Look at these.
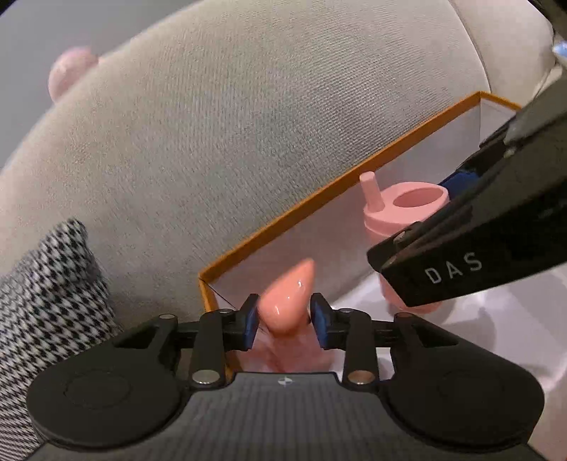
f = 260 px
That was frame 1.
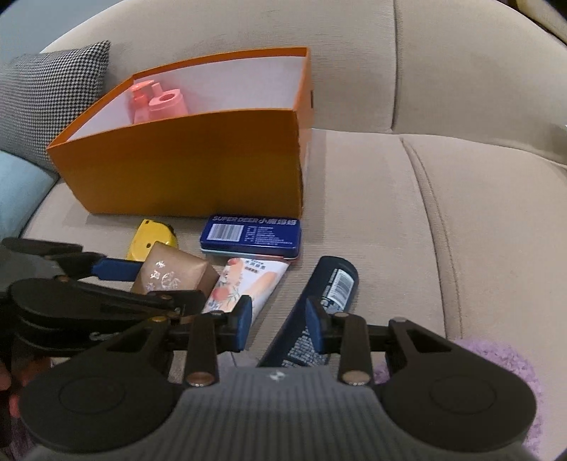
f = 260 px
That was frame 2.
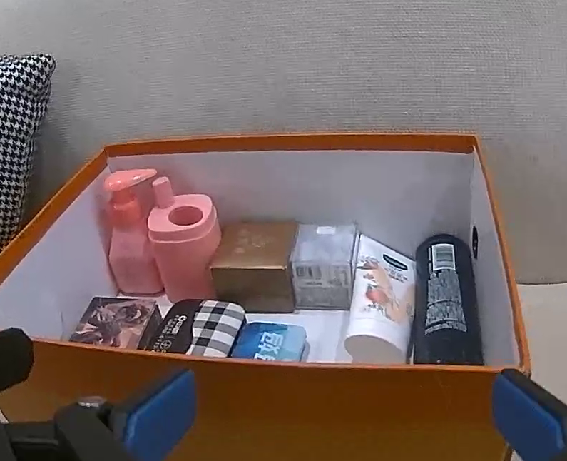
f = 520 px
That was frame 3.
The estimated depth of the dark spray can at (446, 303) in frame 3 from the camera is 13.1 inches.
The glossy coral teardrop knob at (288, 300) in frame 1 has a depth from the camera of 5.0 inches.
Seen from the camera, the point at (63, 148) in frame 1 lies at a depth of 5.8 inches.
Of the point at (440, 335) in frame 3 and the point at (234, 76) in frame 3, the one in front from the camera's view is the point at (440, 335) in frame 3.
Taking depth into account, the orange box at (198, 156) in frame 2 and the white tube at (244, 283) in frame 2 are 4.3 inches apart.
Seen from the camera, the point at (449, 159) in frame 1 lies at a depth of 8.2 inches.
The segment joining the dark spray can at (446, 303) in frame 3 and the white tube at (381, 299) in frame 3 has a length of 1.7 inches.
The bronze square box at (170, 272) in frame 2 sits 7.4 inches from the camera.
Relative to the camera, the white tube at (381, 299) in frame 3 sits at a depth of 13.3 inches.
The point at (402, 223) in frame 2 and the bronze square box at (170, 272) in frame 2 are 8.5 inches apart.
